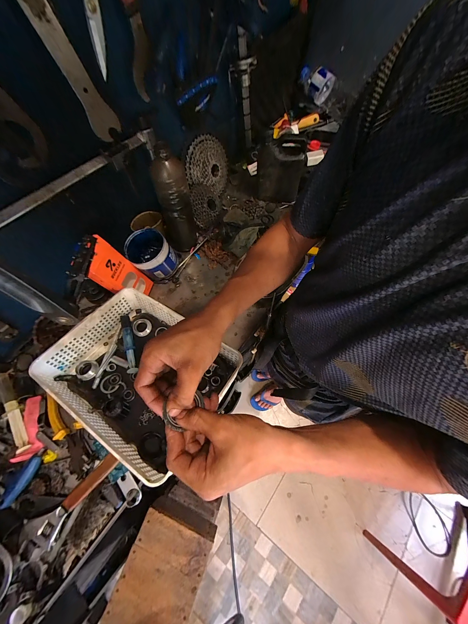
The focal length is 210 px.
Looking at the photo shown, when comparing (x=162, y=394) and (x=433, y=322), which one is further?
(x=162, y=394)

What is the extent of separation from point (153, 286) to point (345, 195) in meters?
0.493

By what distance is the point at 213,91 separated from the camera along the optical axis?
0.508 meters

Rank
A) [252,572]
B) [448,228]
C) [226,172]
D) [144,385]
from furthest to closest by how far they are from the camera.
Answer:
[252,572] > [226,172] > [144,385] > [448,228]

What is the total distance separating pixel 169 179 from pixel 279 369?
0.475 m

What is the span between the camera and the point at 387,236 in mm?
187

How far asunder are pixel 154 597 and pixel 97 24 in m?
1.374

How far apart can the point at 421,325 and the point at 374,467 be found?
189 mm

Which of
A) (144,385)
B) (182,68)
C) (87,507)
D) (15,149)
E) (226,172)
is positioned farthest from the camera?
(226,172)

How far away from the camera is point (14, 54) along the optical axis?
0.291 meters

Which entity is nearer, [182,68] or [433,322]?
[433,322]

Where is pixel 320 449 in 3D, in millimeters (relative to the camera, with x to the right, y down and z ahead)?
(96, 152, 237)

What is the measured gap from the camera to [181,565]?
69.9 centimetres

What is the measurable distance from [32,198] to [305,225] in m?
0.456

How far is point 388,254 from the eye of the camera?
0.190m

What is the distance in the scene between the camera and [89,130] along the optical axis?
37.6cm

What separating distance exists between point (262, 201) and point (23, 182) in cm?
59.3

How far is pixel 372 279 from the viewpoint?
0.702ft

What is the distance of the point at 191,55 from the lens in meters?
0.416

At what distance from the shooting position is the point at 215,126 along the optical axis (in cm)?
63.6

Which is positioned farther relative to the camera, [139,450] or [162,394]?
[139,450]

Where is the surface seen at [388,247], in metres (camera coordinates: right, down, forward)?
(0.135, -0.057, 0.186)

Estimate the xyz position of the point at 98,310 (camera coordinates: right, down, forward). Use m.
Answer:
(-0.295, -0.003, 0.467)
